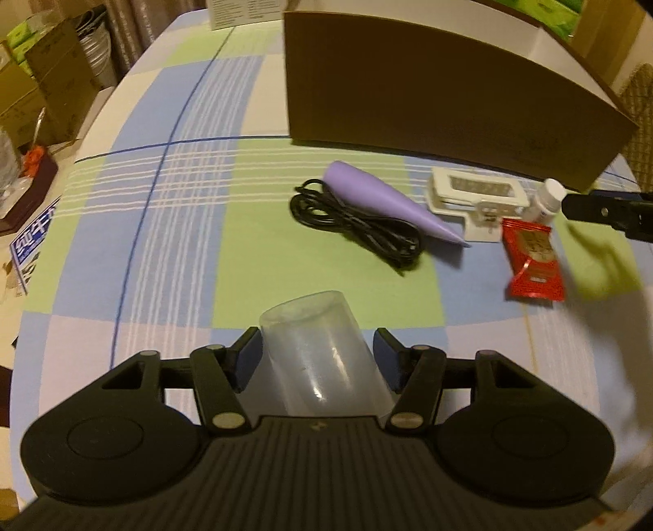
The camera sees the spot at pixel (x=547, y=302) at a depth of 0.19 m.
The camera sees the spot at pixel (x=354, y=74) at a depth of 0.18 m.
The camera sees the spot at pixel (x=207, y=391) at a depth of 0.07 m.
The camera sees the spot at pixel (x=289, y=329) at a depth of 0.14 m.
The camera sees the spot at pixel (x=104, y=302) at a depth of 0.18 m.
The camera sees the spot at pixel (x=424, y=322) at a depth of 0.18 m.
